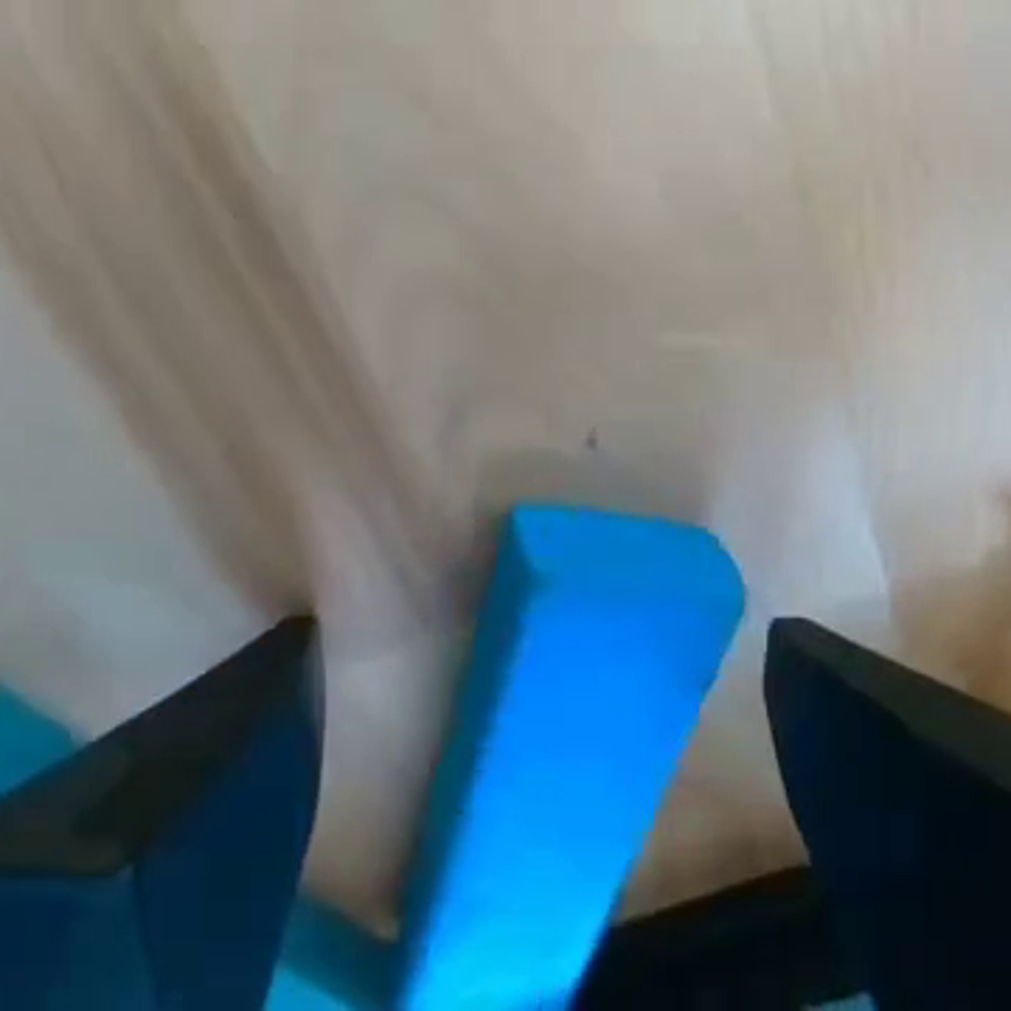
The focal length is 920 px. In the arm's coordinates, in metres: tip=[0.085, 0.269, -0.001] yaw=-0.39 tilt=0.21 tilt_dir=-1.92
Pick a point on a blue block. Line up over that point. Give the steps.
Blue block: at (579, 700)
Where the gripper would land: (561, 658)
Offset right in the picture ≈ 0.001 m
Offset up in the picture ≈ 0.004 m
Picture right, in the arm's axes = (cos(yaw), sin(yaw)) = (cos(-0.39), sin(-0.39)) = (0.925, -0.380)
Picture up, in the arm's axes = (-sin(yaw), cos(yaw)) = (0.380, 0.925)
Move = offset right × picture right + offset up × picture up = 0.001 × (0.925, -0.380) + 0.004 × (0.380, 0.925) = (0.002, 0.003) m
Target = tip + move = (0.085, 0.269) + (0.002, 0.003) = (0.087, 0.272) m
Distance to move = √(0.002² + 0.003²) = 0.004 m
Lined up already (within 0.02 m)? 0.004 < 0.02, so yes
